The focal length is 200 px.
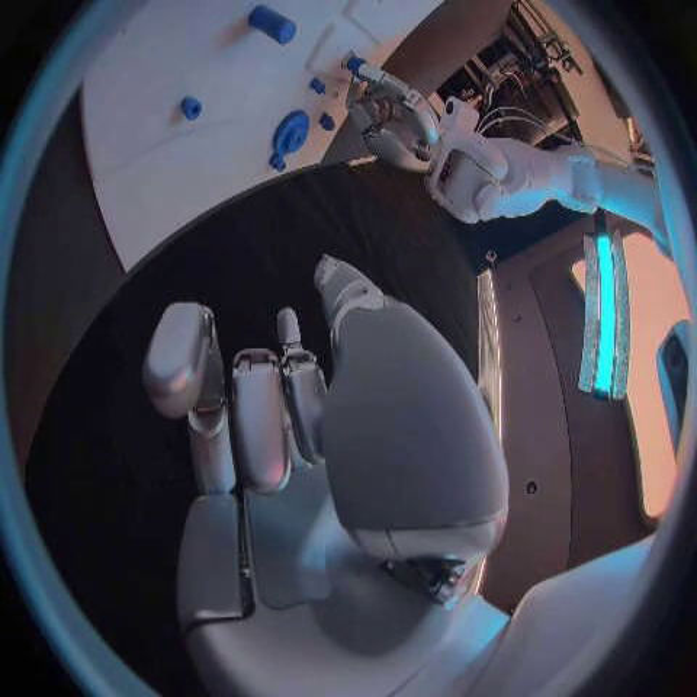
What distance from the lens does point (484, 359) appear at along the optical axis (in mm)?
1516

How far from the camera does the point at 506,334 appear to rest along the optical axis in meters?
1.456

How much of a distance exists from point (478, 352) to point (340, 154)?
6.018 ft

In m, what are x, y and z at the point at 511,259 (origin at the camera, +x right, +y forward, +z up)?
(2.162, 1.856, 0.912)

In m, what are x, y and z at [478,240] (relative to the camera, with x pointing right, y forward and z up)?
(1.801, 2.091, 1.151)

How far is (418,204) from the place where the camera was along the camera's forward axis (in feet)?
5.131

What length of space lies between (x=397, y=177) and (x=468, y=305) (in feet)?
3.882

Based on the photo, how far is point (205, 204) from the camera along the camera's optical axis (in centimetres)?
18.2

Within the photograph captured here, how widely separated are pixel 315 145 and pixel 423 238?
1.368m

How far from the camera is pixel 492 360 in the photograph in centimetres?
143.5

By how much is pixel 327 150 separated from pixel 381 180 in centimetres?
117.5

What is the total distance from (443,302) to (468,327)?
1.482ft

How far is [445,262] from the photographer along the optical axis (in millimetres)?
1560

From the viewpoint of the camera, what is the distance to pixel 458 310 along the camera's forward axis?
148.6 cm

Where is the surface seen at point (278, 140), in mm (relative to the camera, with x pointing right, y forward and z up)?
(-86, 191, 217)

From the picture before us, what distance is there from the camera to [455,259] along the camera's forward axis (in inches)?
69.49

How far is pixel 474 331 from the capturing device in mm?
1638
